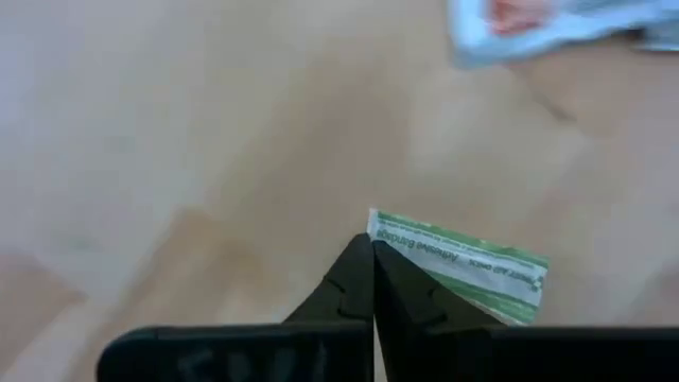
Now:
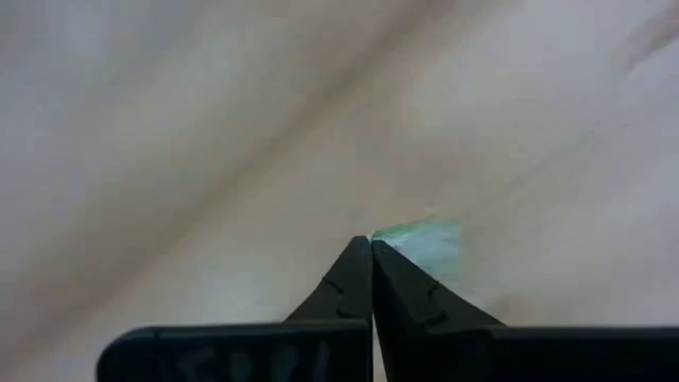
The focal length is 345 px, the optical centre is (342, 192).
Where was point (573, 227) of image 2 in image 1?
[251, 94]
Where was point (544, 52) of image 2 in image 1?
out of view
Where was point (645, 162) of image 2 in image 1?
out of view
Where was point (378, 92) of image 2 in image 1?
out of view
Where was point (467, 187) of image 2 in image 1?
[106, 81]
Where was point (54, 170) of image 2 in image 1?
out of view
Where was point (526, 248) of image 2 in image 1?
[207, 140]
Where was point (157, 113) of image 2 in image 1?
out of view
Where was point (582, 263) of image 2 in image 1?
[283, 139]
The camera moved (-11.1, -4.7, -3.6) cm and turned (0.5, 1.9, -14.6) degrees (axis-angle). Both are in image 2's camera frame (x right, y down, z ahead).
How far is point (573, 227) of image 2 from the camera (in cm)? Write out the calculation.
In image 1: (251, 94)
Lens distortion: small
With the camera's turn undone = (251, 94) rotated by (-0.5, -1.9, 14.6) degrees = (267, 75)
Disparity in x = 267 - 573 = -306 px
Pixels from centre = 267 - 342 = -75 px
Depth = (focal length * move right - pixels from centre * move ahead) / disparity = (345 * (-11.1) - (-75) * (-3.6)) / (-306) = (-3829.5 - 270) / (-306) = -4099.5 / (-306) = 13.4 cm
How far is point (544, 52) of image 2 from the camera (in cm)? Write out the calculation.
In image 1: out of view, so can't triangulate
Estimated depth: about 12.3 cm
